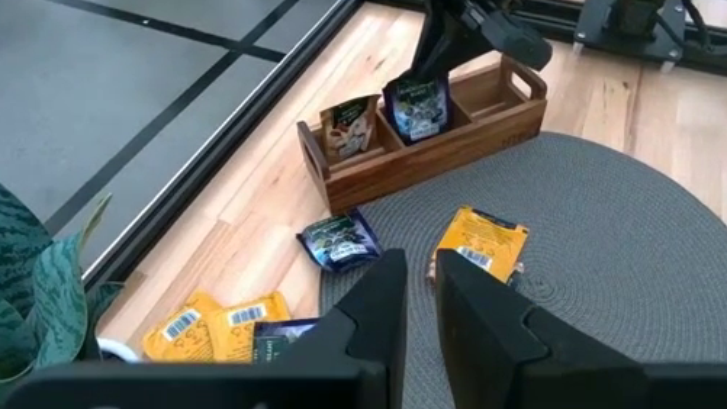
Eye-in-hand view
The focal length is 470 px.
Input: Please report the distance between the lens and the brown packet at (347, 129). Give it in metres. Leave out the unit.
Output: 0.459
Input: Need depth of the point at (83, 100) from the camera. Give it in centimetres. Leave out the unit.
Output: 194.1
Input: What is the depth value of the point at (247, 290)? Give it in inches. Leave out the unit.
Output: 16.4
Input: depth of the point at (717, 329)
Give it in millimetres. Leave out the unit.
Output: 362
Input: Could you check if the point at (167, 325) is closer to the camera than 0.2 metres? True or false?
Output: False.
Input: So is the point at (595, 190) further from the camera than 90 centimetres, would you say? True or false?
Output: False.
